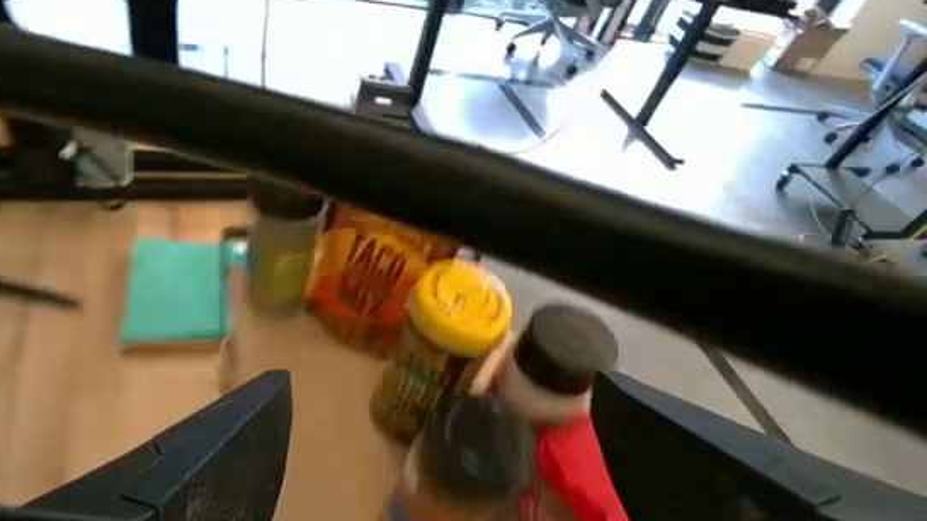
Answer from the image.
The separation between the fingertips and the lid located at (460, 302) measures 6.0 inches.
